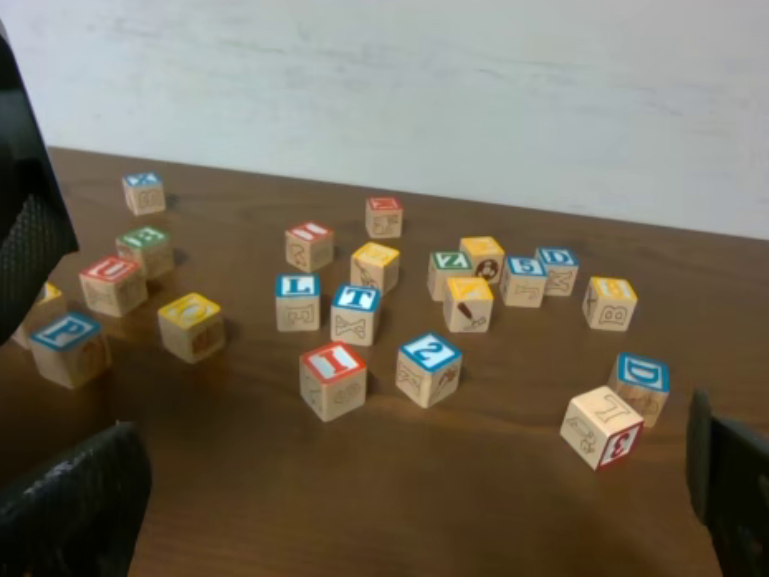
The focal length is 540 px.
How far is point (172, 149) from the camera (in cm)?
63.1
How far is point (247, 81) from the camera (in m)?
0.580
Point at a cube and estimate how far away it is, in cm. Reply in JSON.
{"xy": [604, 422], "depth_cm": 29.8}
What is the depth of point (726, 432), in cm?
8.8
